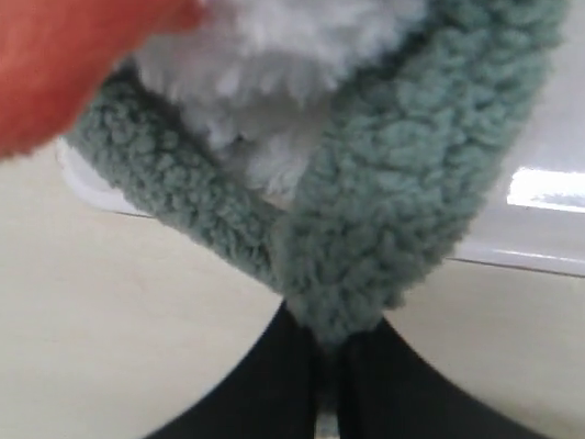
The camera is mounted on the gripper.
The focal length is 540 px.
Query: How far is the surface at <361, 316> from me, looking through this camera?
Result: 9.8 centimeters, roughly.
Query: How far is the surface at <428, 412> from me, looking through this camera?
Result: 6.8 centimeters, roughly.
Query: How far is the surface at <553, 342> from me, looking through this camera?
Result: 18.1 centimeters, roughly.
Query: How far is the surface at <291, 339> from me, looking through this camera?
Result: 9.2 centimeters, roughly.
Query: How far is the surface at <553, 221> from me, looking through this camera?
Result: 18.3 centimeters, roughly.
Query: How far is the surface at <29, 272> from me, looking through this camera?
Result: 25.8 centimeters, roughly.
